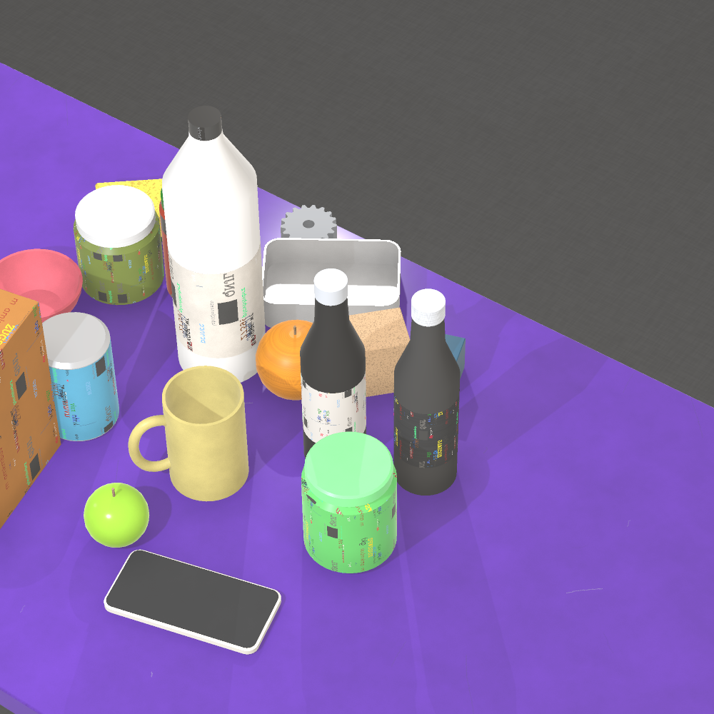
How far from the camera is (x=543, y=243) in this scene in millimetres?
3318

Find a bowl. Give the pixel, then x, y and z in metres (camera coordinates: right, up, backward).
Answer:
[43,279], at (-0.320, 0.079, -2.386)

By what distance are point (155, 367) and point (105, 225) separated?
5.85 inches

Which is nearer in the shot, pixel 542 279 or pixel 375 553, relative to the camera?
pixel 375 553

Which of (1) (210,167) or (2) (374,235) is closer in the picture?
(1) (210,167)

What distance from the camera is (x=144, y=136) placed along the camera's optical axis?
2551mm

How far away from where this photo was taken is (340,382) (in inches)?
83.64

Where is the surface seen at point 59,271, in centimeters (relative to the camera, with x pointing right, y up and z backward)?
(-30.3, 8.7, -237.9)

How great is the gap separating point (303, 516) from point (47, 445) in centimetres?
27.1

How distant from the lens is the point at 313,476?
2.07m

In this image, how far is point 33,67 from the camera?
359.5 centimetres

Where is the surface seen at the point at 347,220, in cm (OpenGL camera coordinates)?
(-1.4, 19.6, -335.5)

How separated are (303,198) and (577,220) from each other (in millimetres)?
397

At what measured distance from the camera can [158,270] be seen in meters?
2.37

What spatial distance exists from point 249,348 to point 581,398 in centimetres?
32.8

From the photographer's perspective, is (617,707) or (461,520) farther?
(461,520)

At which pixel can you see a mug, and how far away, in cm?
(200, 434), 212.7 cm

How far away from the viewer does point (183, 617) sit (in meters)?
2.09

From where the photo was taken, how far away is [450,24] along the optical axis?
3.66 metres
